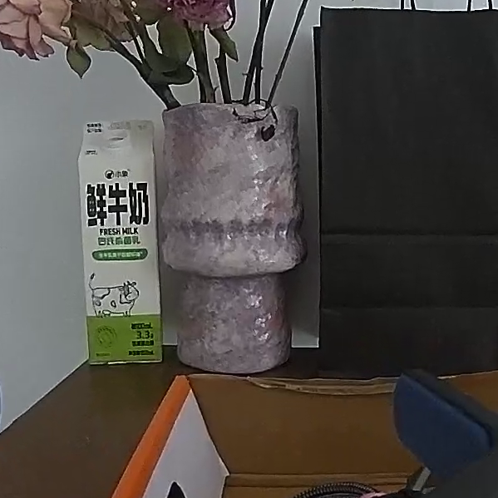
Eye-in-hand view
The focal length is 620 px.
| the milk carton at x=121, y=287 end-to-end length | 23.3 centimetres |
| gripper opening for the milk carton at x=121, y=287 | 6.9 centimetres |
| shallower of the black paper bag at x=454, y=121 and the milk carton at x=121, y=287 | the black paper bag |
